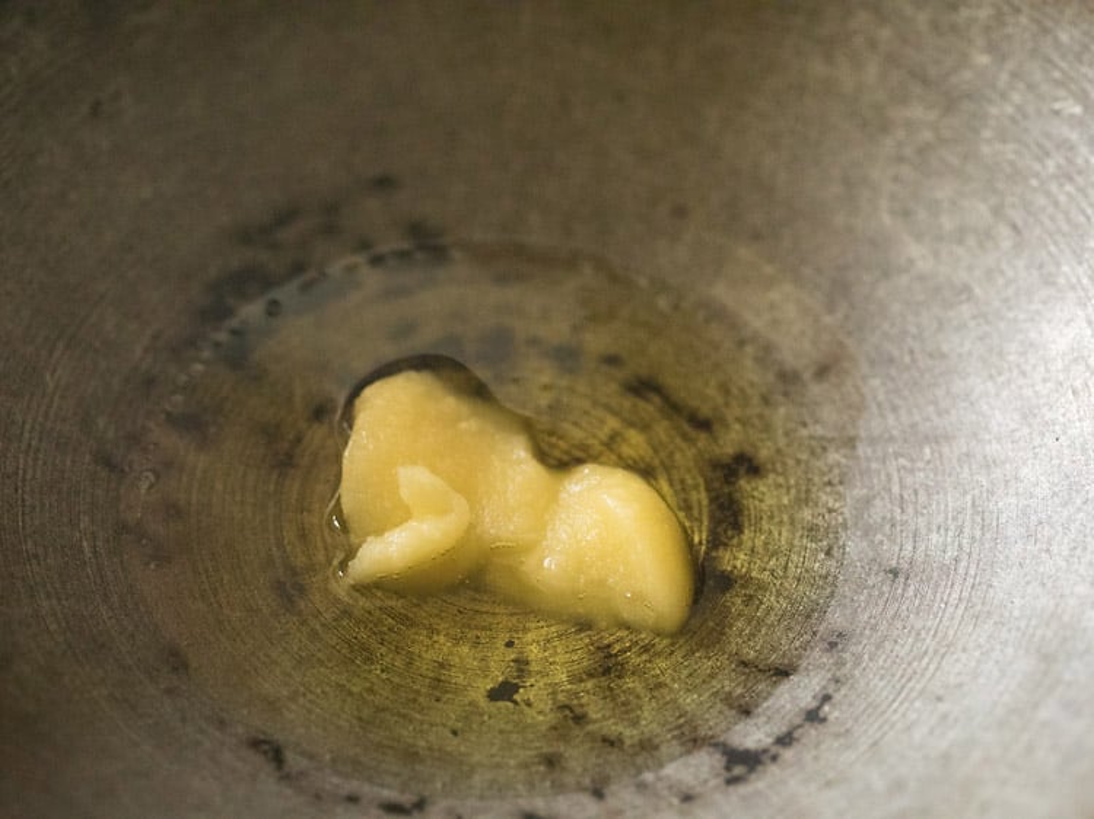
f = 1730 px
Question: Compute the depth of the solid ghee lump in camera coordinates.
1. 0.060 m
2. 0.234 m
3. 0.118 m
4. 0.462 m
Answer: 2. 0.234 m

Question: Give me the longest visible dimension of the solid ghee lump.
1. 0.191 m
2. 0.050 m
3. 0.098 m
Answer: 2. 0.050 m

